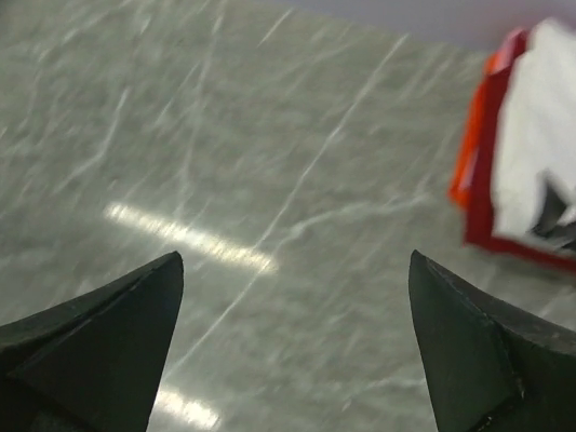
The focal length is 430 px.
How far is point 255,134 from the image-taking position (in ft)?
1.659

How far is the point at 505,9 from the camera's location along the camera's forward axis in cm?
41.8

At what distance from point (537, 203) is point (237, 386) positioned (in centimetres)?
33.1

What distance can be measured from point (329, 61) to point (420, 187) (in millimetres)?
193

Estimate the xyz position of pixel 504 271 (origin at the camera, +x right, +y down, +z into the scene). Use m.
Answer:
(0.222, 0.057, 0.425)

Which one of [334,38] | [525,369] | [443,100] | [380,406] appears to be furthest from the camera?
[334,38]

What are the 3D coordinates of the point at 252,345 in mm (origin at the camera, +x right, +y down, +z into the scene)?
(-37, 135, 446)

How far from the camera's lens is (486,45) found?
18.75 inches

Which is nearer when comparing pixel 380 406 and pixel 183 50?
pixel 380 406

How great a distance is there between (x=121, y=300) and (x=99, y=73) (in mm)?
541

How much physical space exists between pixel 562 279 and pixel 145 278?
1.431 ft

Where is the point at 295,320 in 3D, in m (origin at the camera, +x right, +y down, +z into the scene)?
(0.008, 0.109, 0.446)

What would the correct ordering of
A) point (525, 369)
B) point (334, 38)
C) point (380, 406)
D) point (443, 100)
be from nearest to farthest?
point (525, 369)
point (380, 406)
point (443, 100)
point (334, 38)

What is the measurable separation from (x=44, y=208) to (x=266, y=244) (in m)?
0.277

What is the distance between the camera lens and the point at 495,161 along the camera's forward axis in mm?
391

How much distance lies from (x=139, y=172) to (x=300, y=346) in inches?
10.93

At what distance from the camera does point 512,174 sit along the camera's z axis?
0.352m

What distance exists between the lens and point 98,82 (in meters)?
0.557

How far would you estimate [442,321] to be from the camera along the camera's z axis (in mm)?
110

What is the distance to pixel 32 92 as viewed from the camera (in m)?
0.569

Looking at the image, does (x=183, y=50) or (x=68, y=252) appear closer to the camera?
(x=68, y=252)

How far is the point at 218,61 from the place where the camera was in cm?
53.8
